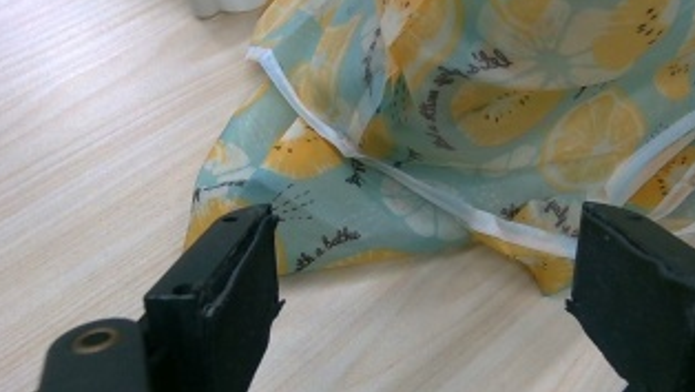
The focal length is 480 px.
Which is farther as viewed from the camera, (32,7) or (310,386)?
(32,7)

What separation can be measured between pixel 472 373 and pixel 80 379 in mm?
135

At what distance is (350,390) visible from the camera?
0.16m

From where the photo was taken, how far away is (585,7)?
100 millimetres

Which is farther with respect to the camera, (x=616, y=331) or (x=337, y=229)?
(x=337, y=229)

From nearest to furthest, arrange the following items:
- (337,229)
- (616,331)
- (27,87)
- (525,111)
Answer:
(616,331) < (525,111) < (337,229) < (27,87)

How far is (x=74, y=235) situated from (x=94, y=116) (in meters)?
0.06

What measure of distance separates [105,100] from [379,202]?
0.15m

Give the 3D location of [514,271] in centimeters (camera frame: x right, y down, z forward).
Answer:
(6.6, 3.0, 18.4)

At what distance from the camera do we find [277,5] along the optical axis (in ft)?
0.78

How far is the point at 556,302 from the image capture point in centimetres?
17.6

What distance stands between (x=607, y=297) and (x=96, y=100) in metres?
0.24

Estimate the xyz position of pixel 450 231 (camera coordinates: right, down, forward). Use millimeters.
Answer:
(39, 13, 180)

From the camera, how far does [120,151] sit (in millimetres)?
224

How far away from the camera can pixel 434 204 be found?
17.8 cm

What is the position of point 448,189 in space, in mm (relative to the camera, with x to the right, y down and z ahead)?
(38, -2, 178)

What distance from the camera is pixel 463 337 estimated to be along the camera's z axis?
17.2 centimetres

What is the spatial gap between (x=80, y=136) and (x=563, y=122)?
0.685 feet

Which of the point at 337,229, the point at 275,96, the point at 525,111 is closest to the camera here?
the point at 525,111

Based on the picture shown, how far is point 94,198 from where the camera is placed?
0.21 metres

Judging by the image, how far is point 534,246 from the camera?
6.48 inches

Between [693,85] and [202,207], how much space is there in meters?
0.21

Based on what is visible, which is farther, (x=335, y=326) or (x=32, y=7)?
(x=32, y=7)
